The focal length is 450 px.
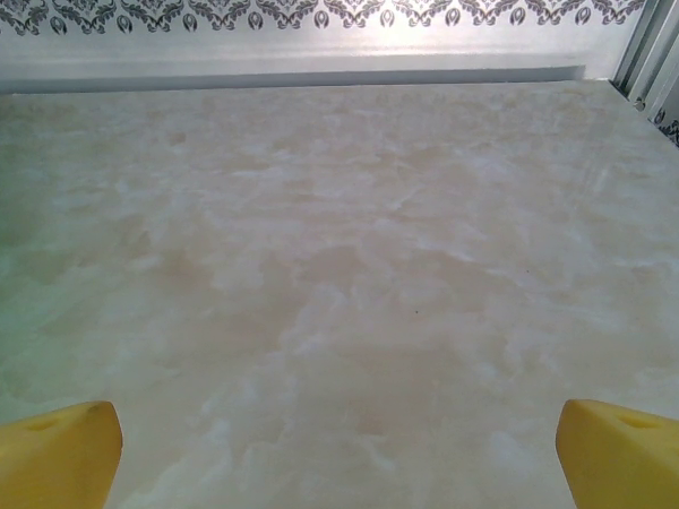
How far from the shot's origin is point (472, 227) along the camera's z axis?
264 mm

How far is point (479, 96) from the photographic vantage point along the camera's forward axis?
381 mm

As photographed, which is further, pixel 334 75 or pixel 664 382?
pixel 334 75

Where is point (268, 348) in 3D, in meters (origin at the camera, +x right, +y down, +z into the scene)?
(-0.033, 0.044, 0.207)

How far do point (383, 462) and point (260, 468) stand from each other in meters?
0.05

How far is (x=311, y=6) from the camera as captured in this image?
0.39m

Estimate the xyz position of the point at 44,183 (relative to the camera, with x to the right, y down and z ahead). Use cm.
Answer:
(-20.1, -4.8, 29.9)

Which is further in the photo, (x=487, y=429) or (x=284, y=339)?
(x=284, y=339)

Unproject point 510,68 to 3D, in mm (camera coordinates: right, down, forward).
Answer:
(168, -182, 434)

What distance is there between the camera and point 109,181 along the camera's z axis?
0.30 metres

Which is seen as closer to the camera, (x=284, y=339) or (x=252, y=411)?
(x=252, y=411)

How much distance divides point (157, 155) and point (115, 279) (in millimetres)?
121

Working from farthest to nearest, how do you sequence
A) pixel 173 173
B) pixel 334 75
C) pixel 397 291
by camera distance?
pixel 334 75 → pixel 173 173 → pixel 397 291

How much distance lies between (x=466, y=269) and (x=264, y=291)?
0.11 meters

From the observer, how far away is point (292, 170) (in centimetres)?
30.7

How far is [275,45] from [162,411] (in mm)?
348

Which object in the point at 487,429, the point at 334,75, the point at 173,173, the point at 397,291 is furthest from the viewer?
the point at 334,75

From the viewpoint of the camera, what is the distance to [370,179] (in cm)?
29.9

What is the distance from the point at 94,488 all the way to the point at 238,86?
40.3cm

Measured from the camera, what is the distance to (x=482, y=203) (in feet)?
0.92

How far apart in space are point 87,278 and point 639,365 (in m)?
0.28

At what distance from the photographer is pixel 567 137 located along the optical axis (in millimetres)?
335

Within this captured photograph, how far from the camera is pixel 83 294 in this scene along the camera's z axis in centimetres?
23.1
